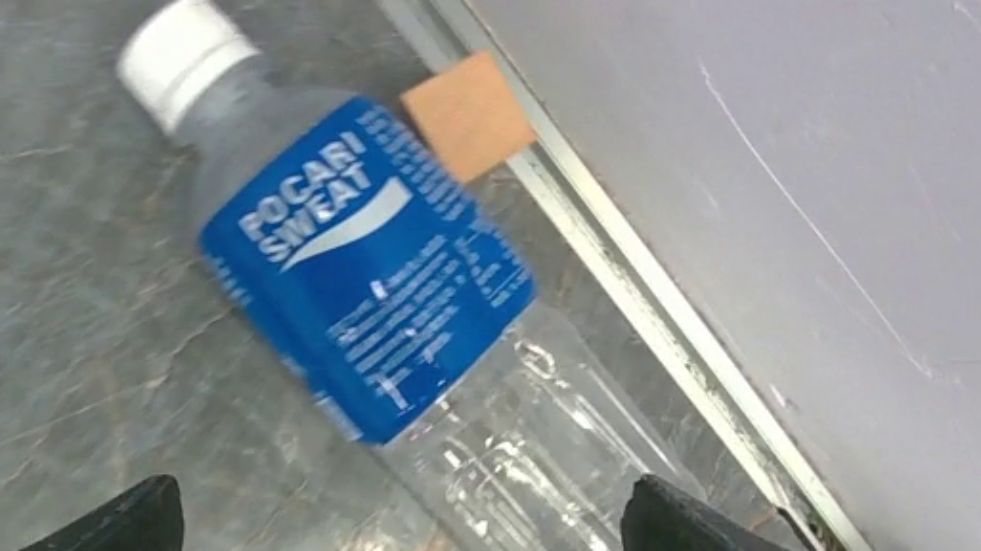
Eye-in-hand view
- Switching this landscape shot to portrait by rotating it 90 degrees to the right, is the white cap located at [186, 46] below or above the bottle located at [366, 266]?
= above
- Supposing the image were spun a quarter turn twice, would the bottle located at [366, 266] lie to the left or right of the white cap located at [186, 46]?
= left
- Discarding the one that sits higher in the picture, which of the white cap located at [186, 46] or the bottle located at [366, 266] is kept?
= the bottle
